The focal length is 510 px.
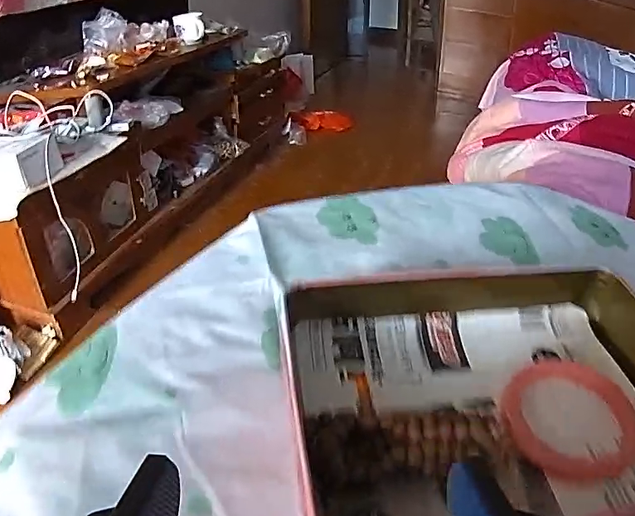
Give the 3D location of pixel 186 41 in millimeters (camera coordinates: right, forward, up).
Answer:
(-380, 1393, 655)

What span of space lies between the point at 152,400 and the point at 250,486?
0.067 metres

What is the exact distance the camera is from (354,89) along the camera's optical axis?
10.226 feet

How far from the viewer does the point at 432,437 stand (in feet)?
0.637

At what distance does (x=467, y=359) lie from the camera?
26.4cm

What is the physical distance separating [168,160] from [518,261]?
1.360m

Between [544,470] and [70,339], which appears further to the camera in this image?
[70,339]

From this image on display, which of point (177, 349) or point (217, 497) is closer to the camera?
point (217, 497)

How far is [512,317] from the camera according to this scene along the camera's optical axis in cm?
28.2

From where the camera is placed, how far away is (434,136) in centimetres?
241.6

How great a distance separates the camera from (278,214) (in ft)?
1.217

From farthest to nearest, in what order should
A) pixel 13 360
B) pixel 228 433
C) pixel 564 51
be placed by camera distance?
pixel 564 51 > pixel 13 360 > pixel 228 433

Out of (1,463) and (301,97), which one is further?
(301,97)

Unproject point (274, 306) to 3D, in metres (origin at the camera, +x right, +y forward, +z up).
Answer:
(-0.024, 0.288, -0.028)

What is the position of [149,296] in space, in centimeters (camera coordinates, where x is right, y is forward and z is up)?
(-10.2, 29.8, -2.1)

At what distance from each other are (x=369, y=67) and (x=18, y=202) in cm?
331.0

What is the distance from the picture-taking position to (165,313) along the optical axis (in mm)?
282

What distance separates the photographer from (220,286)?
0.304 m

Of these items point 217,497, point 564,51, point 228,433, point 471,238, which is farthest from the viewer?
point 564,51

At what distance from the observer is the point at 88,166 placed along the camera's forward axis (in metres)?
1.072

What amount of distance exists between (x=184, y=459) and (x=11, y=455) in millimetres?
87

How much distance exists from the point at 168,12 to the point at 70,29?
46.9 centimetres

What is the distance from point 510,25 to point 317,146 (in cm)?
150.2
